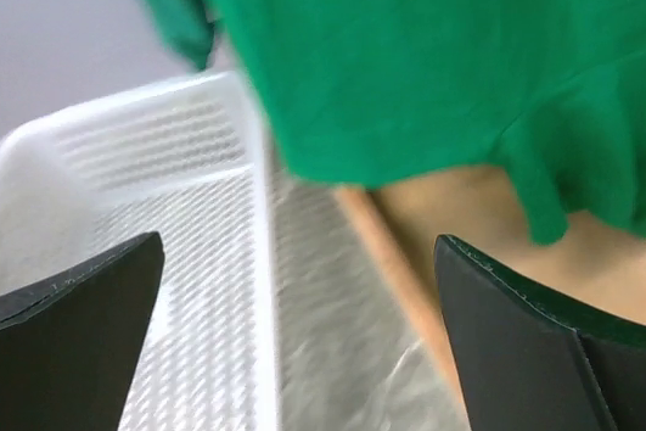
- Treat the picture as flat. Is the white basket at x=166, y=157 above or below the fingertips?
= above
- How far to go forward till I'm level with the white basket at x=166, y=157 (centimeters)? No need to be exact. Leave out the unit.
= 24
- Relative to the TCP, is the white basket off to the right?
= no
